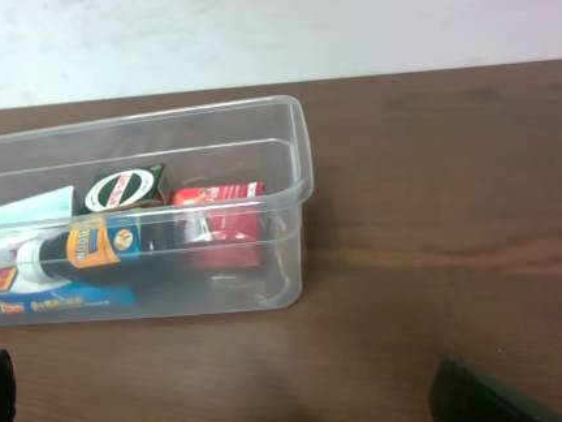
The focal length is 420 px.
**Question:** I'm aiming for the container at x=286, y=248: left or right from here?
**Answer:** right

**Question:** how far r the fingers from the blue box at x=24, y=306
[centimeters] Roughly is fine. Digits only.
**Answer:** 25

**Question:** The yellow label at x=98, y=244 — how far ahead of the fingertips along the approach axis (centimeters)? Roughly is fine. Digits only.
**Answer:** 15

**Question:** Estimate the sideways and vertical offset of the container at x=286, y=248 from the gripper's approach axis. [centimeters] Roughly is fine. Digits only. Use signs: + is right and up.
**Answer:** 4, -4

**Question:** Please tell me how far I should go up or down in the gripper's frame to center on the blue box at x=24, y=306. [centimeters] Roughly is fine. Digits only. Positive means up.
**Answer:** -10

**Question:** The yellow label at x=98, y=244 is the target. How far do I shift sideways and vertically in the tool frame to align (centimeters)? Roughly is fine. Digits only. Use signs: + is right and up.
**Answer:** -7, -4

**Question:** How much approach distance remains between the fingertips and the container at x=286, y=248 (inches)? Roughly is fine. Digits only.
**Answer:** 6

